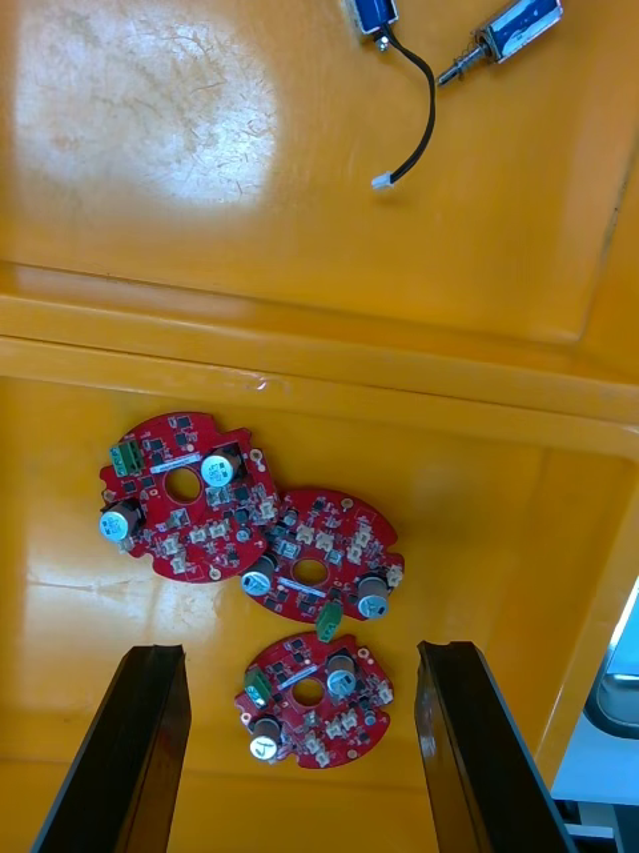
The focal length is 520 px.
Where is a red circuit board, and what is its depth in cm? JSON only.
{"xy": [205, 537], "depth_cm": 27.2}
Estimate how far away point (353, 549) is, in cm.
28.0
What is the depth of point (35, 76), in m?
0.22
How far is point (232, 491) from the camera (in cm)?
26.3
